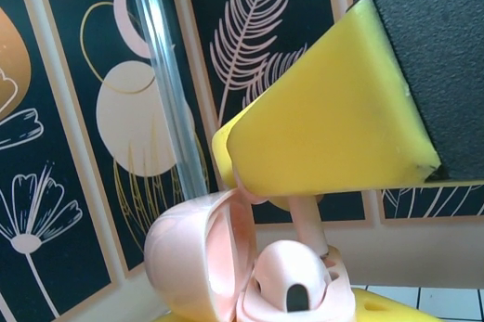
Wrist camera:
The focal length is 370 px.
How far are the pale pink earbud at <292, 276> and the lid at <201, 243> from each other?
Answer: 16 millimetres.
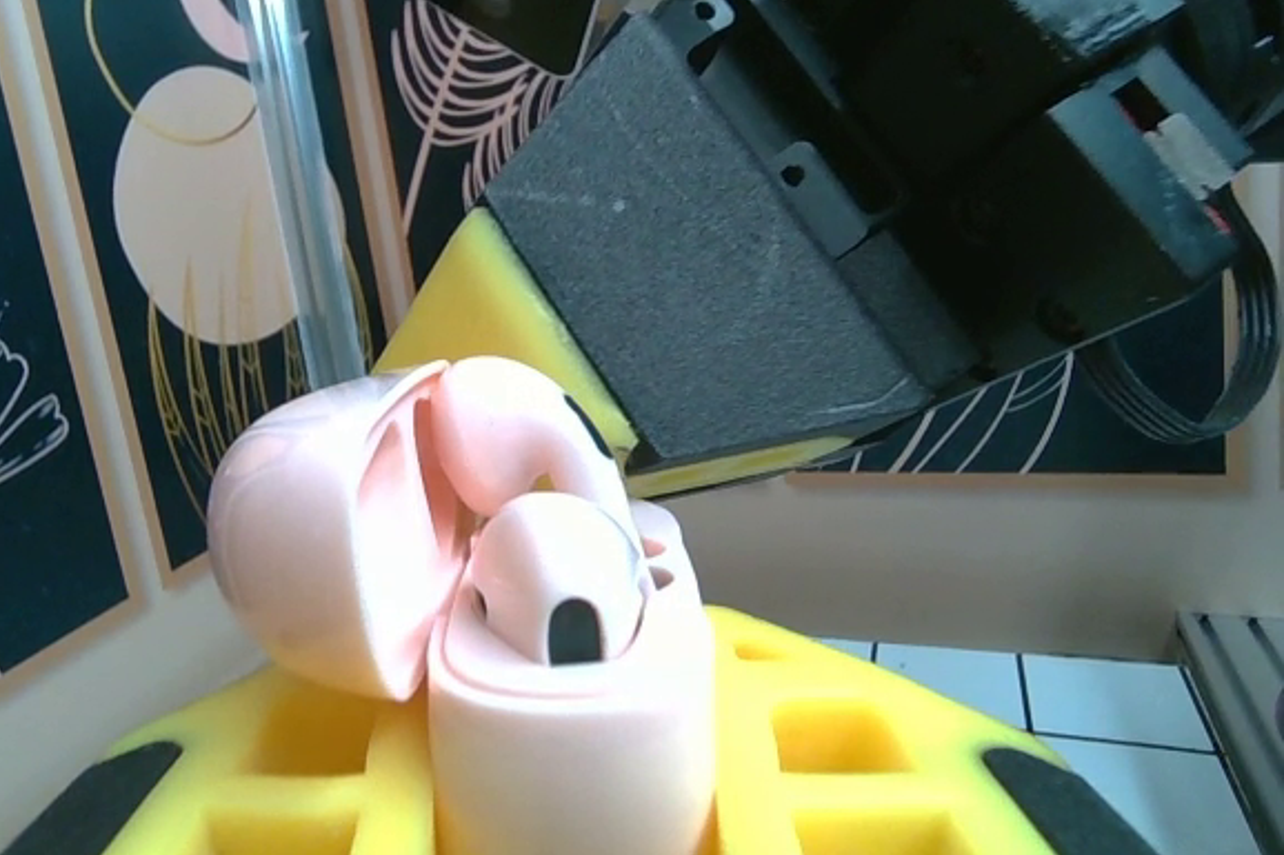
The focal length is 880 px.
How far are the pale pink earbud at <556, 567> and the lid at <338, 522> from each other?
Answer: 15 millimetres.
